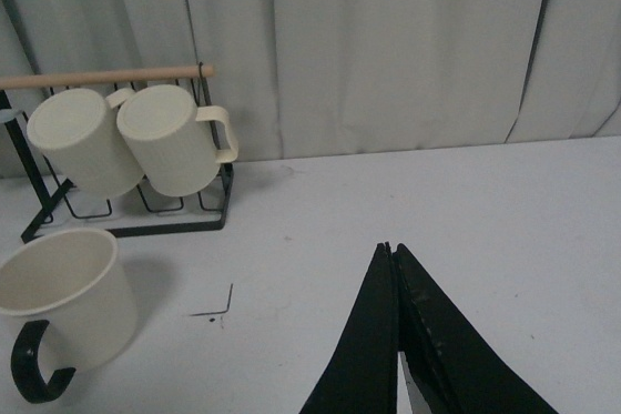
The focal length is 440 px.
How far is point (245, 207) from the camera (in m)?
0.56
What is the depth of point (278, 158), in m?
0.65
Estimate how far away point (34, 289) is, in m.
0.37
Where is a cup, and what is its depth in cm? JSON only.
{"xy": [163, 128], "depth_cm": 41.8}
